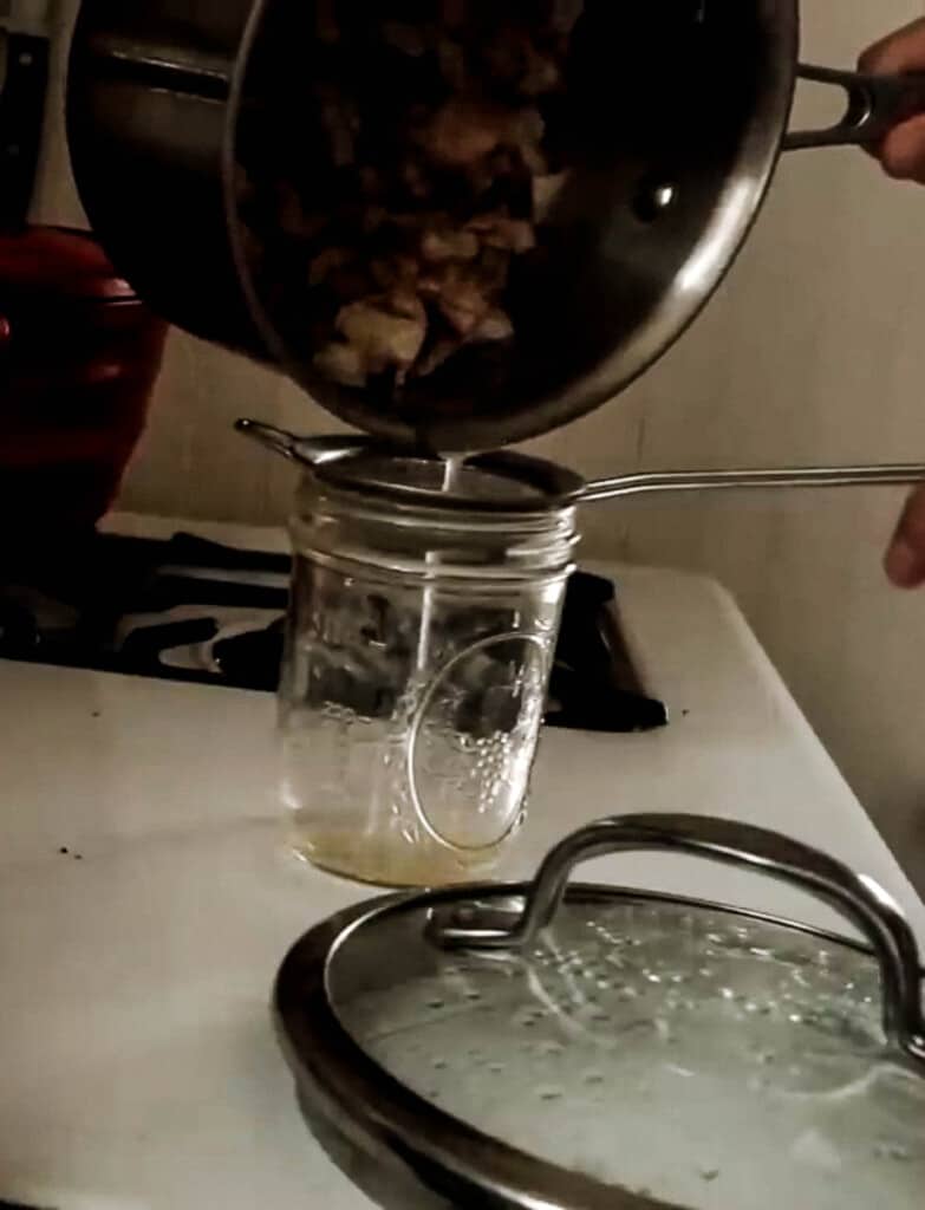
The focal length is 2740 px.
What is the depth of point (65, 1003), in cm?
65.8
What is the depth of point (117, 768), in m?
0.81
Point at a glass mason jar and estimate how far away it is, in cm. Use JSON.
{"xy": [418, 657], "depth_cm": 79.1}
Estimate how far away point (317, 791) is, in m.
0.79
